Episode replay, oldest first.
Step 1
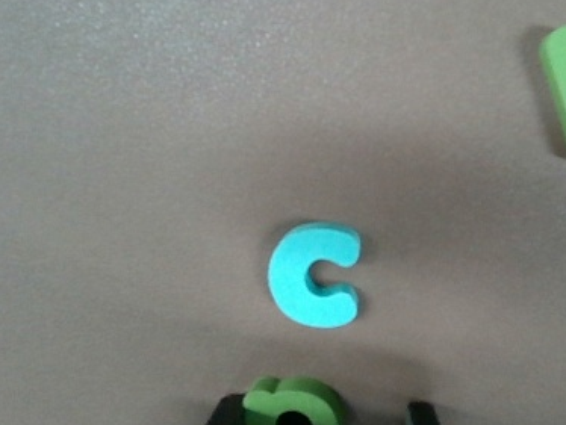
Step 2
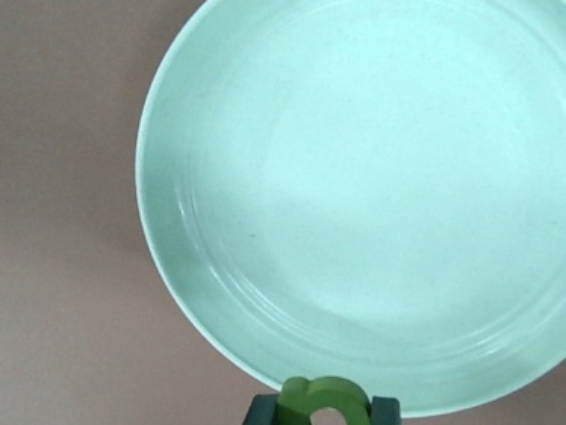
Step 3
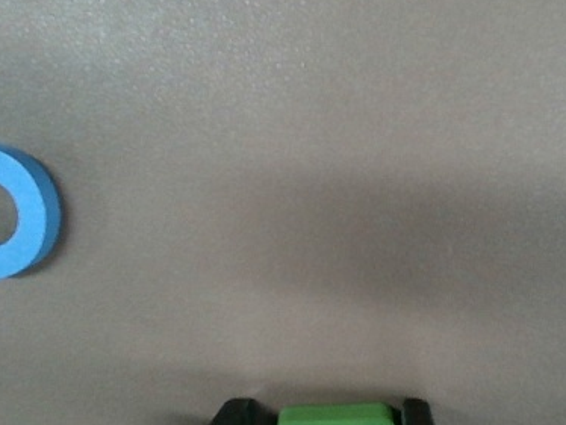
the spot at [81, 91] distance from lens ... 14.6 centimetres.
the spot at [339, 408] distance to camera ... 14.7 centimetres.
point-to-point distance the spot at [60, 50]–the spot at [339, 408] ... 10.9 centimetres.
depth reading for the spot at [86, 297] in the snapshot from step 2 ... 29.9 centimetres.
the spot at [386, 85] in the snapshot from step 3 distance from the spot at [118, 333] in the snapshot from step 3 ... 9.1 centimetres.
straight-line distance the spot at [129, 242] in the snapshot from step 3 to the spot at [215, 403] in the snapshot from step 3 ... 4.7 centimetres.
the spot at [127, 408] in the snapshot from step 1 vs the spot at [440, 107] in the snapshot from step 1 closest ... The spot at [440, 107] in the snapshot from step 1.
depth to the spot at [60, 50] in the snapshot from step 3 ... 14.5 centimetres.
